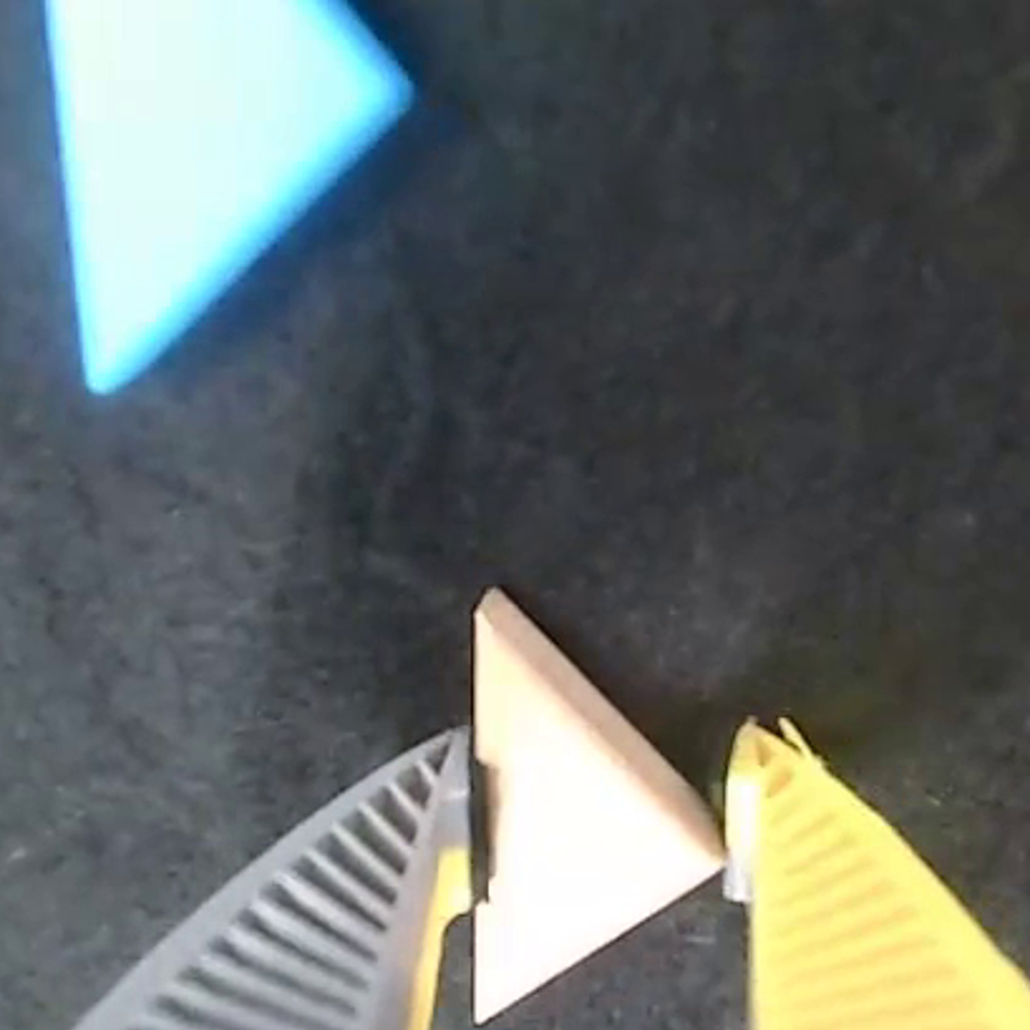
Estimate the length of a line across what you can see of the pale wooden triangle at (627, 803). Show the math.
True size ≈ 2.2 cm
Opposite edges: (487, 805), (706, 803)
Size in the image = √((706 − 487)² + (805 − 803)²) = 219 px
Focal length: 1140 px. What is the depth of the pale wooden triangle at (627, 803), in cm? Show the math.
Depth = focal length × true size / size in the image = 1140 × 2.2 / 219 = 11.5 cm
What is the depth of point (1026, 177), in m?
0.090
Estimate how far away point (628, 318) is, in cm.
9.5
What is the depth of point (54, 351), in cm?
9.6
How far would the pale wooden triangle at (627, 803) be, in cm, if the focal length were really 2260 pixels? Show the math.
Depth = focal length × true size / size in the image = 2260 × 2.2 / 219 = 22.7 cm
